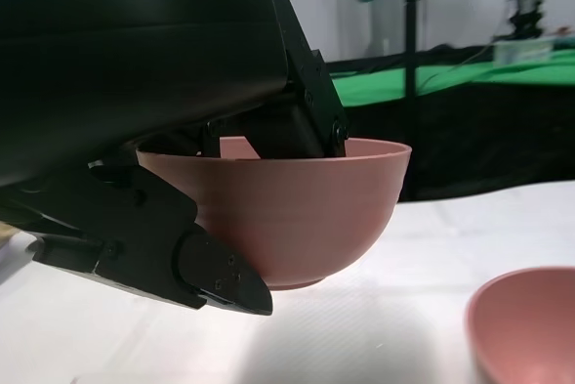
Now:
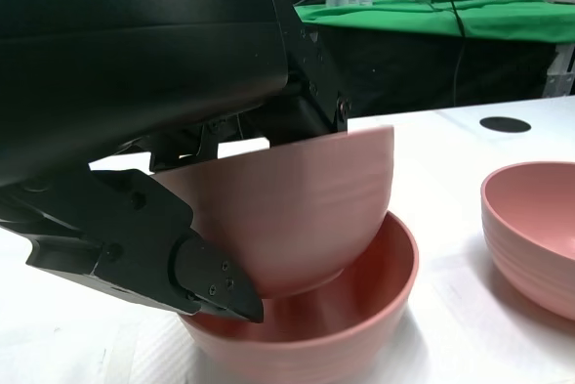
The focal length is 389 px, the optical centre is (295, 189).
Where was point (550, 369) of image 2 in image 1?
out of view
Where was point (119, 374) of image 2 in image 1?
out of view
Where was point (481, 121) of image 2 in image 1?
out of view
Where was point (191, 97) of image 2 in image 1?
on the gripper
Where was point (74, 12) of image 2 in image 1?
on the gripper
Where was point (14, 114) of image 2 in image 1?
on the gripper
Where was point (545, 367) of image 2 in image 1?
out of view
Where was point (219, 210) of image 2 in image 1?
moved
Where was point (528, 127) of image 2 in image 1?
out of view
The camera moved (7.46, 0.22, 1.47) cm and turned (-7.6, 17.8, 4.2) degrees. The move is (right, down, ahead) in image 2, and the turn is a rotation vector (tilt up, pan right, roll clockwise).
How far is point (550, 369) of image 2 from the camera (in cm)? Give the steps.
In image 1: out of view, so can't triangulate
Depth: about 19.1 cm
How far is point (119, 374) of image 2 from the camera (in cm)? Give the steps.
In image 1: out of view, so can't triangulate
Depth: about 19.2 cm
